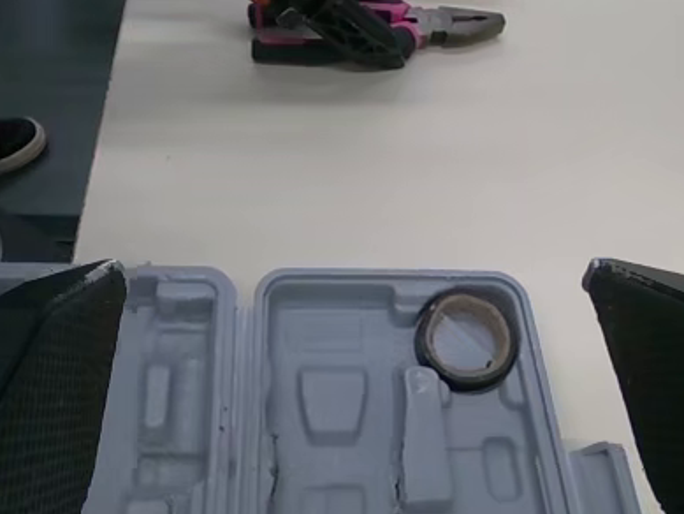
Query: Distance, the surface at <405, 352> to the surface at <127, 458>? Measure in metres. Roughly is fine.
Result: 0.12
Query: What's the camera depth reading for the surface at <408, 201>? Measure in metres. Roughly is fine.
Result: 0.35
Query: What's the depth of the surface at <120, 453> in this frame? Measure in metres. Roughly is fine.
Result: 0.26
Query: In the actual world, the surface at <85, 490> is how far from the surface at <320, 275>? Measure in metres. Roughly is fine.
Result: 0.22
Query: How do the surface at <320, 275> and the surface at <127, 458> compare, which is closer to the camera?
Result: surface at <127, 458>
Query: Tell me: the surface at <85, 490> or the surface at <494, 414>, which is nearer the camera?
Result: surface at <85, 490>
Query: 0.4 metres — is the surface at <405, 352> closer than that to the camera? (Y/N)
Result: Y
